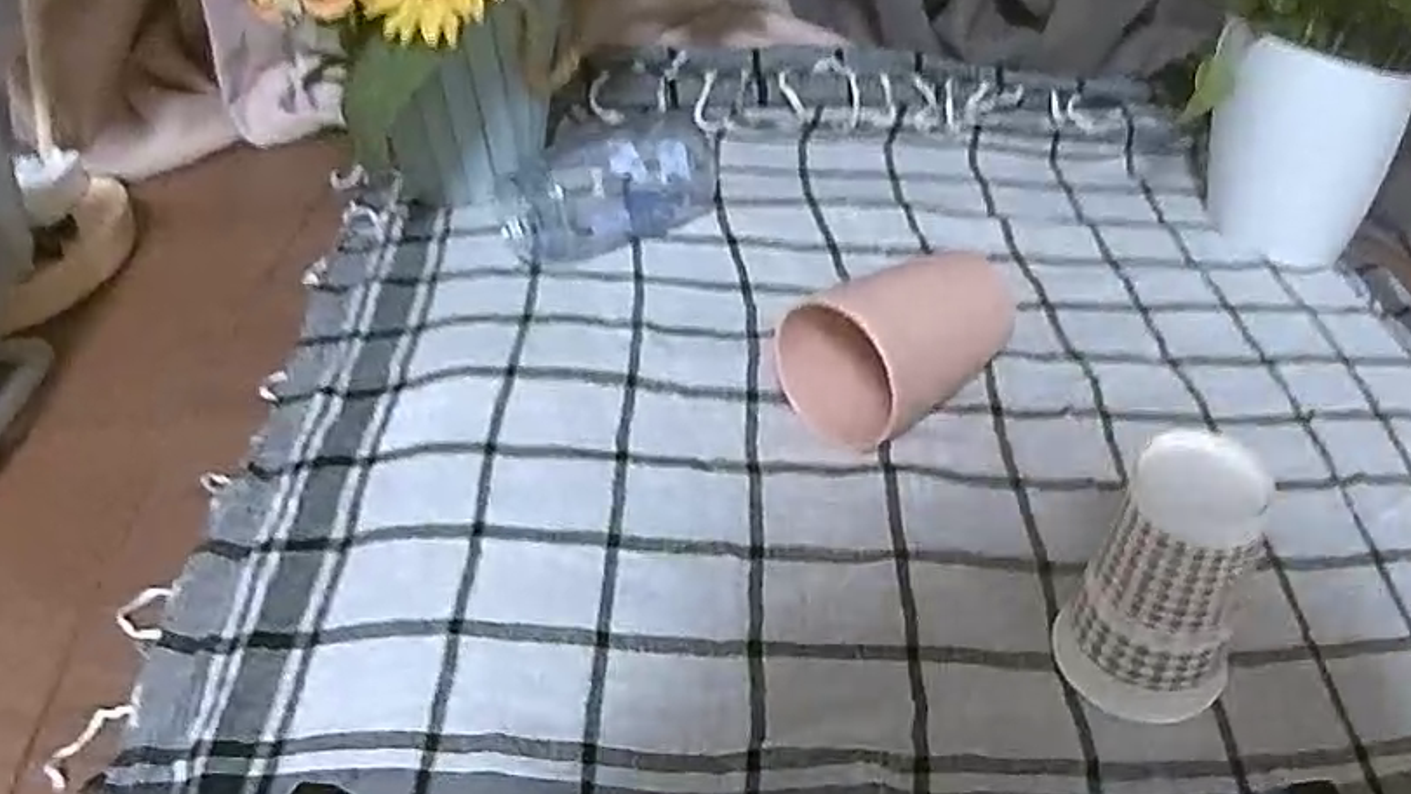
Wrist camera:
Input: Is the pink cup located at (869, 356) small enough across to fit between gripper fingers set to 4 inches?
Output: Yes
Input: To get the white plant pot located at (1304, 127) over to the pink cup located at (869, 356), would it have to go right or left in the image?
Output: left
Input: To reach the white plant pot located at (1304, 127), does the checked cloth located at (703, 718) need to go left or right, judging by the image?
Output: right
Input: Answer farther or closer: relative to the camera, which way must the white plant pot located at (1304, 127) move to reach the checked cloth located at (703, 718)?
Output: closer
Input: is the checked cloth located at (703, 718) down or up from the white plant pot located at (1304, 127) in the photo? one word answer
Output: down
